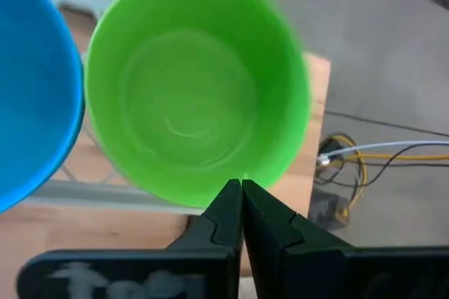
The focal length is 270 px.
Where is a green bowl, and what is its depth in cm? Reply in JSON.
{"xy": [198, 91], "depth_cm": 17.4}
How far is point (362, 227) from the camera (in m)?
1.634
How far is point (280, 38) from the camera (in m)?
0.160
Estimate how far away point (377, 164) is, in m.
1.607
